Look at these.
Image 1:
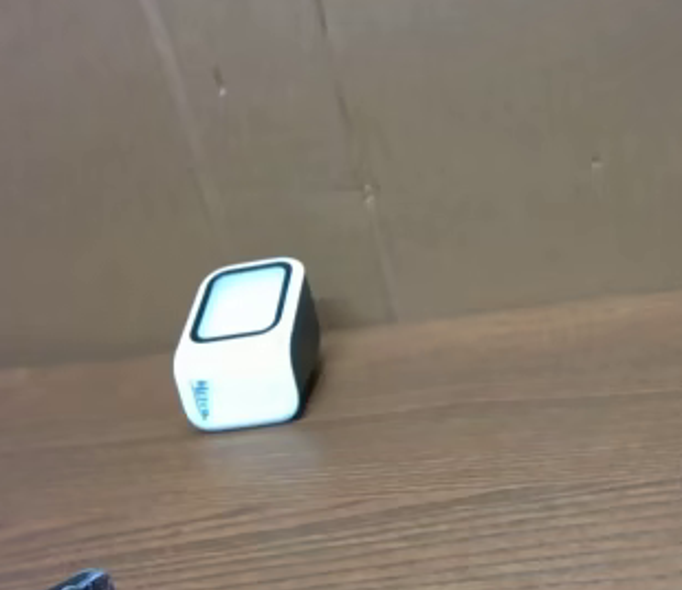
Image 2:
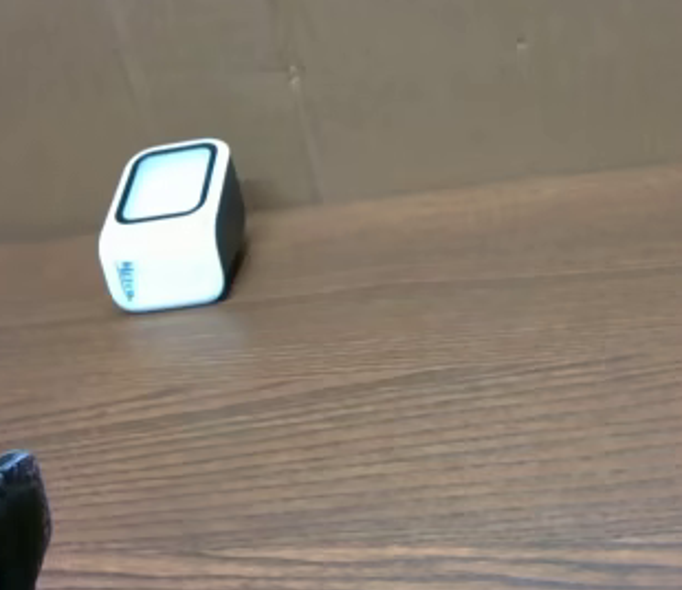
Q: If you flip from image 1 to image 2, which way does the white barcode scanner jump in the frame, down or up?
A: up
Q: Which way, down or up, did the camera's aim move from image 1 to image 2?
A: down
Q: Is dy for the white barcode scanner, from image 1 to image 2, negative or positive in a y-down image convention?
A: negative
